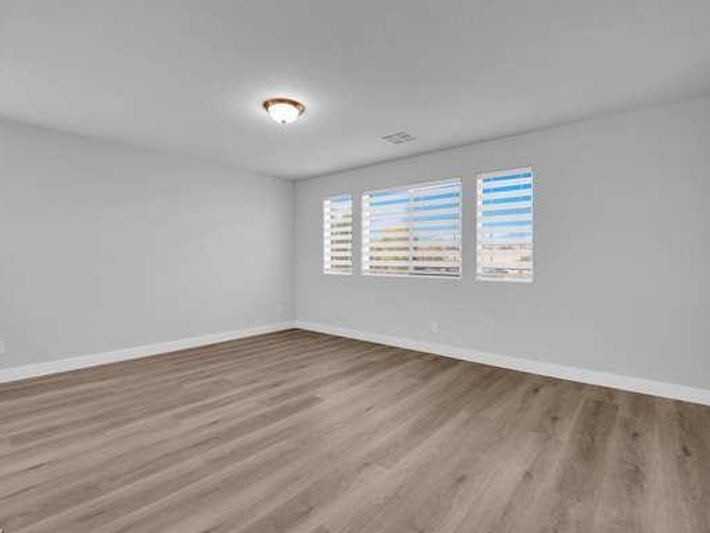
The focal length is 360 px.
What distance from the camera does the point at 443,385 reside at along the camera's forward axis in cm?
339

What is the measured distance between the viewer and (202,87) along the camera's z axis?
2.88 meters

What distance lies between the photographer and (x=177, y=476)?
6.49ft

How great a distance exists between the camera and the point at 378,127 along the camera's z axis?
3686 millimetres

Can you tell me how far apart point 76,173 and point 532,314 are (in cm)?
517

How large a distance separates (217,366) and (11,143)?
9.85 ft

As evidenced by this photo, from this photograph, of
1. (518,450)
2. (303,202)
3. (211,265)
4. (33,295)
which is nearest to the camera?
(518,450)

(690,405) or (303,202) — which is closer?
(690,405)

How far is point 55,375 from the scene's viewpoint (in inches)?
149

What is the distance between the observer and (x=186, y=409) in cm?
288

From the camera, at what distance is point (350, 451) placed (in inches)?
87.1

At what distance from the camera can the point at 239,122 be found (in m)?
3.58

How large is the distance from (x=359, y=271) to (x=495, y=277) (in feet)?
6.83

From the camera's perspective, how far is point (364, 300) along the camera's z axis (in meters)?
5.34

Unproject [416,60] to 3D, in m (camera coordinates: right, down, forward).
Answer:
(0.43, -1.42, 2.43)

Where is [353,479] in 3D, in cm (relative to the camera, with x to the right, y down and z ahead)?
(0, 114, 193)

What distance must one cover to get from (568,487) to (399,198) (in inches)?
151

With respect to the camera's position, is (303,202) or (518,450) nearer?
(518,450)

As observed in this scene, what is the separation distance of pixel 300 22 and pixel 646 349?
3.76m

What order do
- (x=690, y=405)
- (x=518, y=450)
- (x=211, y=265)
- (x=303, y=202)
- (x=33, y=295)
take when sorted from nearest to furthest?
(x=518, y=450)
(x=690, y=405)
(x=33, y=295)
(x=211, y=265)
(x=303, y=202)

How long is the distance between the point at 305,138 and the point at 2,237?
315 cm

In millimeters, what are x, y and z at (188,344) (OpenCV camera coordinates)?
(-2252, 1054, 4929)
